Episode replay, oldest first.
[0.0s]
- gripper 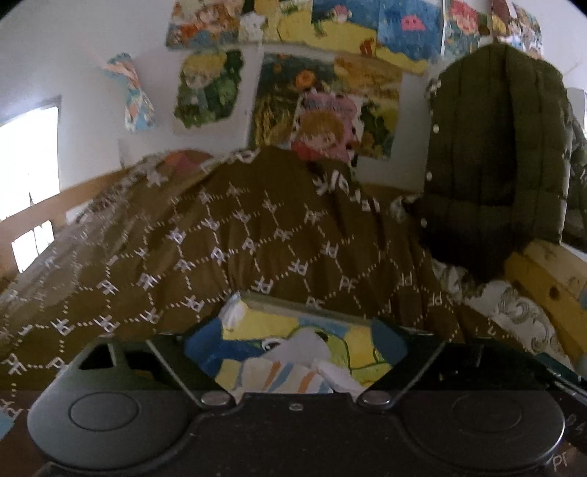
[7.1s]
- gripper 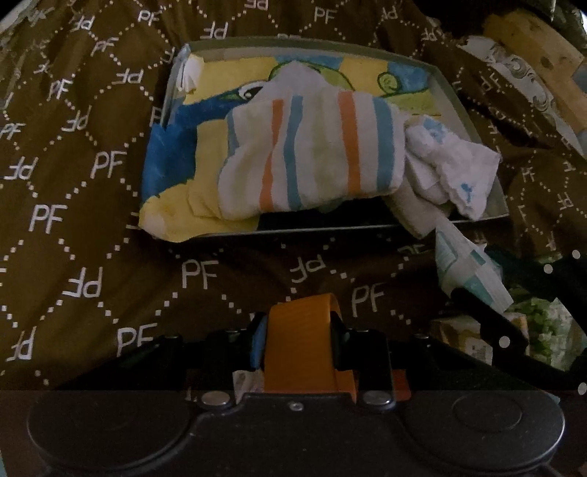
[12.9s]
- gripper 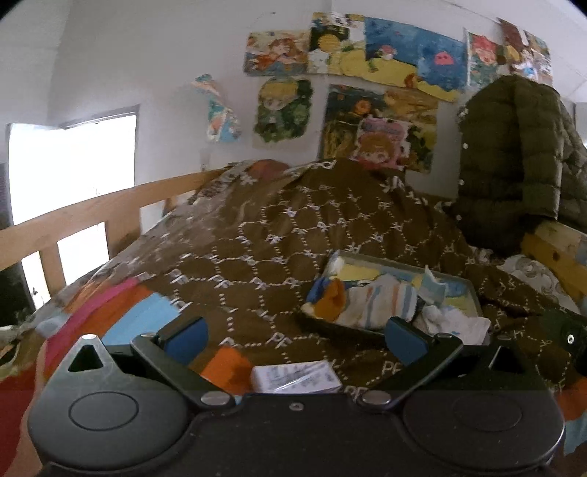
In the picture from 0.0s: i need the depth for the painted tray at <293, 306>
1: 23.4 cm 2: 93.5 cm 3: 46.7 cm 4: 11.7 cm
3
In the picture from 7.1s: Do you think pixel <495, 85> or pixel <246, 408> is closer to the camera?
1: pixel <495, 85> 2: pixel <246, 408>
2
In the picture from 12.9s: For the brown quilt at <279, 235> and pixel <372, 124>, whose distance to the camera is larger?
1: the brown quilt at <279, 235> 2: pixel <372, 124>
2
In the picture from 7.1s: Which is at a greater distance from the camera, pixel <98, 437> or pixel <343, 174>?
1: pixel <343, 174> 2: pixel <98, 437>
1
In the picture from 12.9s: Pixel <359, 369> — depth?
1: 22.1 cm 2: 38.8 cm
2
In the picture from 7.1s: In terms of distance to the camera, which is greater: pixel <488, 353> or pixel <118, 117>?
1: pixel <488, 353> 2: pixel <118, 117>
2
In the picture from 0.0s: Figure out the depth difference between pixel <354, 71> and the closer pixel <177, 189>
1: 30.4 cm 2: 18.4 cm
2
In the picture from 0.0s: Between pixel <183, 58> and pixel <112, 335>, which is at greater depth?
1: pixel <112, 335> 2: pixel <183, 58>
2
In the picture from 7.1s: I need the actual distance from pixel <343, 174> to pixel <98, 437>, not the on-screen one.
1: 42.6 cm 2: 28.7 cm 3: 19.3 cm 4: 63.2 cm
3
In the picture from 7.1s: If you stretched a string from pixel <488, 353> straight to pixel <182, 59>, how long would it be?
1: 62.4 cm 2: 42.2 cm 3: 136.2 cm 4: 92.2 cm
2
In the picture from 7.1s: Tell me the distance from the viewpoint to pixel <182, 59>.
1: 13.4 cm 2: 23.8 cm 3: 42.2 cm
2
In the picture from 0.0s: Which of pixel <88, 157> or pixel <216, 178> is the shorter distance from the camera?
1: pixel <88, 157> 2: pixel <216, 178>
2
